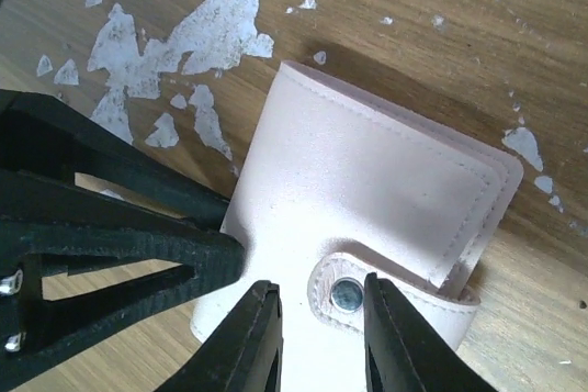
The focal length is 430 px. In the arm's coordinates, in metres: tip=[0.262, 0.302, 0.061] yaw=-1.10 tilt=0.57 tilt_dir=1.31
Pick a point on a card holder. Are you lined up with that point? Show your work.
Card holder: pixel (357, 187)
Going straight down, the gripper lands at: (367, 262)
Error right in the image ≈ -0.004 m
Error up in the image ≈ 0.021 m
Image right, in the arm's axes = (cos(yaw), sin(yaw)) = (cos(-1.10), sin(-1.10)) = (0.454, -0.891)
Image up, in the arm's axes = (-sin(yaw), cos(yaw)) = (0.891, 0.454)
Move = error right * image right + error up * image up = -0.004 * (0.454, -0.891) + 0.021 * (0.891, 0.454) = (0.017, 0.013) m
New position = tip + move = (0.262, 0.302) + (0.017, 0.013) = (0.279, 0.315) m
Length of the move = sqrt(0.017^2 + 0.013^2) = 0.021 m
Lined up (within 0.02 m)? 0.021 >= 0.02, so no
